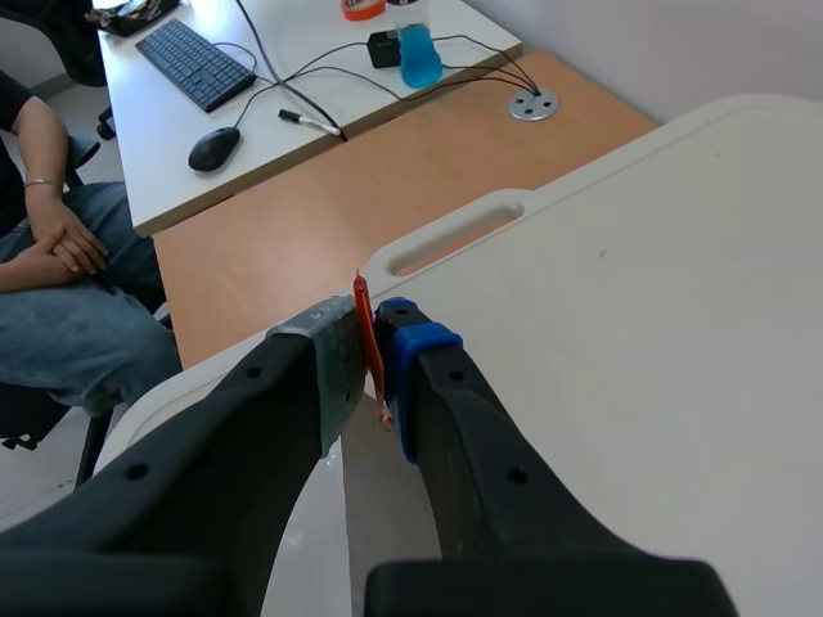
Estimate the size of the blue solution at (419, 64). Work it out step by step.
Physical span ≈ 9.1 cm
Edges: (408, 28), (427, 86)
Span in the image = √((427 - 408)² + (86 - 28)²) = 61 px
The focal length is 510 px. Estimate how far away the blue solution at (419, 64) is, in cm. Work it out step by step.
Distance from the camera = focal length · physical span / span in the image = 510 · 9.1 / 61 = 76.1 cm
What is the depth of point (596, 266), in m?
0.310
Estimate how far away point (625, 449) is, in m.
0.248
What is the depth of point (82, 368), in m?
0.874
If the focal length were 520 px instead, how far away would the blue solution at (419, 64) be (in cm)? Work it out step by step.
Distance from the camera = focal length · physical span / span in the image = 520 · 9.1 / 61 = 77.6 cm
